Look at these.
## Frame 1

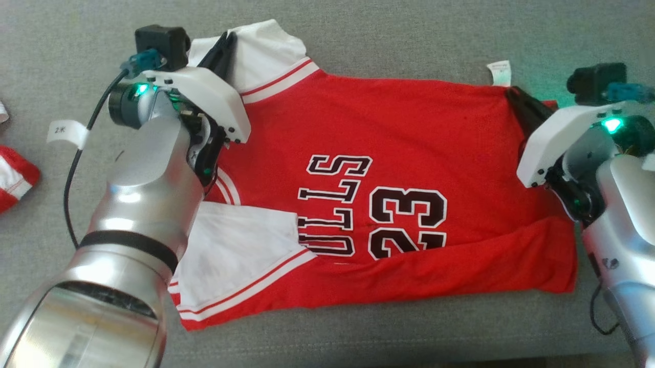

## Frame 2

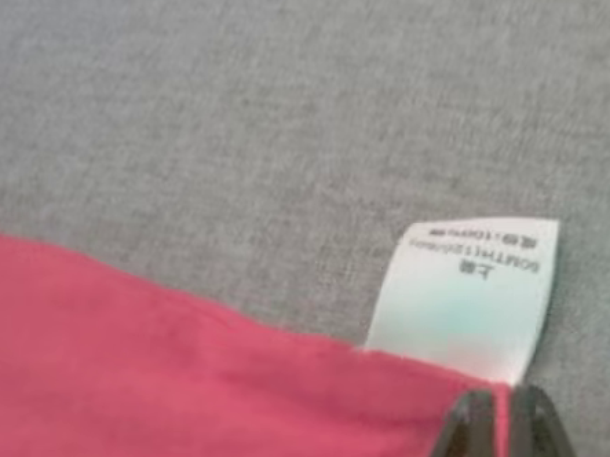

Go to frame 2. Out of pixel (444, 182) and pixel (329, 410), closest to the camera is pixel (329, 410).
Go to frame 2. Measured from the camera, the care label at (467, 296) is 0.108 m away.
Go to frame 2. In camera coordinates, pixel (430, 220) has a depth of 0.123 m.
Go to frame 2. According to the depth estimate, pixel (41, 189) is 0.162 m from the camera.
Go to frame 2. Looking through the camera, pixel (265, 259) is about 0.131 m away.
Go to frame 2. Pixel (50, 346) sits 0.130 m from the camera.
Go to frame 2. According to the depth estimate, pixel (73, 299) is 0.136 m from the camera.
